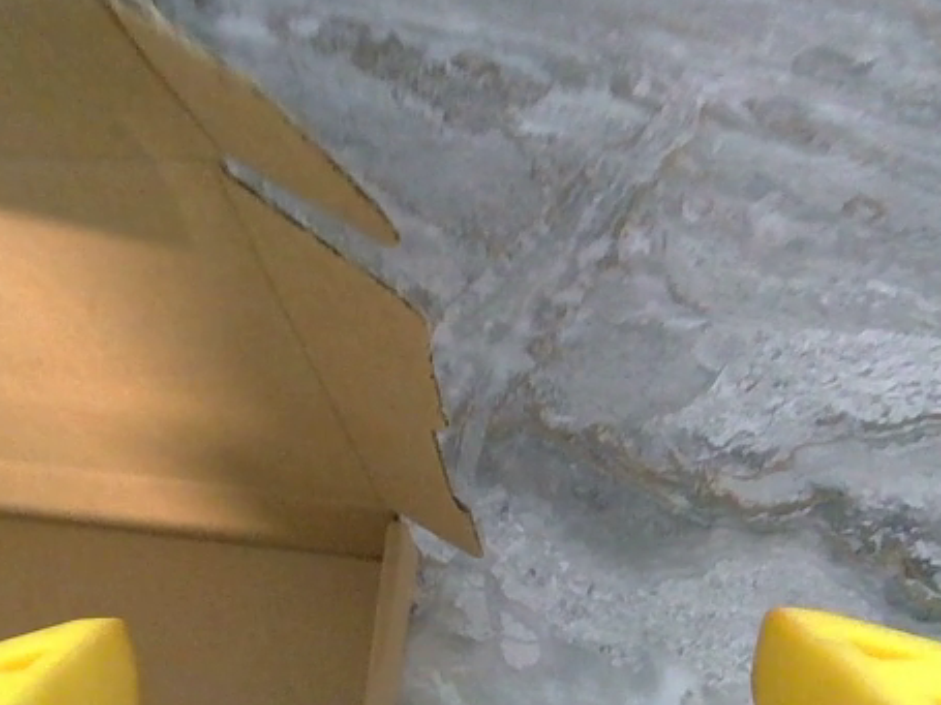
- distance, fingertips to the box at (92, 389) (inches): 5.2
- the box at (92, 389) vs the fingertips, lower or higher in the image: higher
